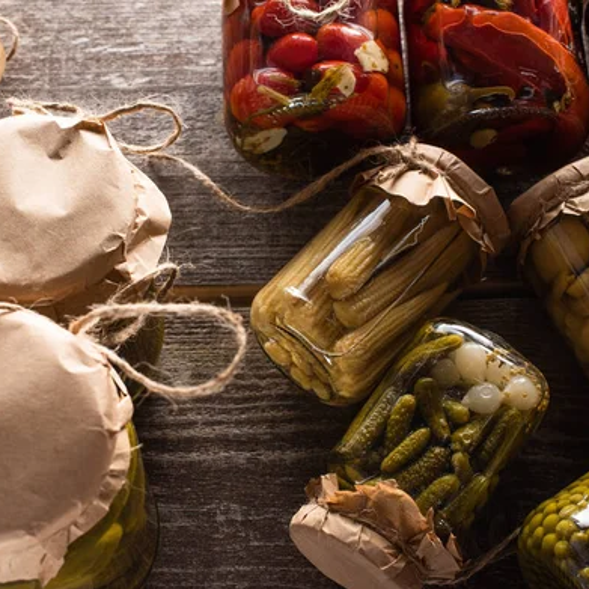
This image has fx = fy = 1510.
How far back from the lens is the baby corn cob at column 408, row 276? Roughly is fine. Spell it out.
six hundred eighty-two millimetres
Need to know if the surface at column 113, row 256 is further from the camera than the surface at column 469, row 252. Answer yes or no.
no
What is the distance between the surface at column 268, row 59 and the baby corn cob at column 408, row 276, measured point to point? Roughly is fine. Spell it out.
one hundred seventeen millimetres
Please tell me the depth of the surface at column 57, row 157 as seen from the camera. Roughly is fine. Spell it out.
six hundred four millimetres
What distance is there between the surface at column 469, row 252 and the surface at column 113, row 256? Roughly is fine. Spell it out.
one hundred eighty-one millimetres
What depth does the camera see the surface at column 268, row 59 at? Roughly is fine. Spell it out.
six hundred eighty-five millimetres
